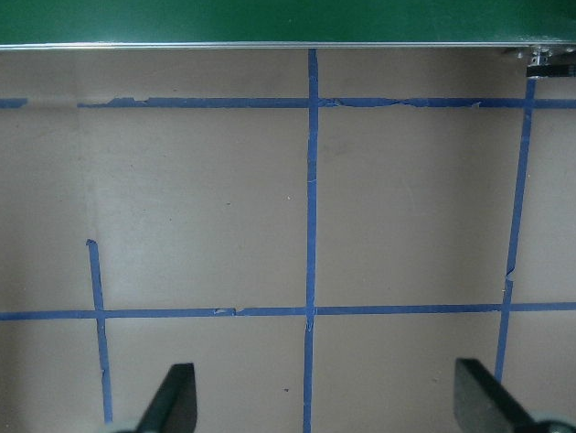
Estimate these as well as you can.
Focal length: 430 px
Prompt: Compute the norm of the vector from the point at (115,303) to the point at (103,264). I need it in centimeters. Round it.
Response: 5 cm

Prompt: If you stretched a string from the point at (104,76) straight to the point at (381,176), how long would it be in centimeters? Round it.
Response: 32 cm

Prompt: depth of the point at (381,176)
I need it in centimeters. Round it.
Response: 48 cm

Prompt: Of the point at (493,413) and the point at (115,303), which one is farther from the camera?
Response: the point at (115,303)

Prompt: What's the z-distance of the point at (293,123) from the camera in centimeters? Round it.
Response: 46 cm

